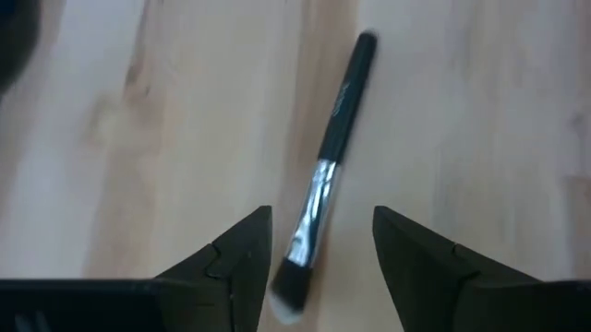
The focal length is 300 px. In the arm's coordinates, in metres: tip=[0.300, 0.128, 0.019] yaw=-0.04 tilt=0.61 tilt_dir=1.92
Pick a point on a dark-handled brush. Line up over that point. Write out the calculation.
Dark-handled brush: pixel (325, 166)
Spot straight below the gripper: (336, 223)
Error right in the picture: about -0.004 m
Error up in the picture: about 0.027 m
Picture right, in the arm's axes = (cos(yaw), sin(yaw)) = (cos(-0.04), sin(-0.04)) = (0.999, -0.040)
Picture up, in the arm's axes = (-sin(yaw), cos(yaw)) = (0.040, 0.999)
Move = error right * picture right + error up * picture up = -0.004 * (0.999, -0.040) + 0.027 * (0.040, 0.999) = (-0.003, 0.027) m
Target = tip + move = (0.300, 0.128) + (-0.003, 0.027) = (0.297, 0.155) m
Distance to move = sqrt((-0.003)^2 + 0.027^2) = 0.027 m
Already lined up (within 0.02 m)? 0.027 >= 0.02, so no
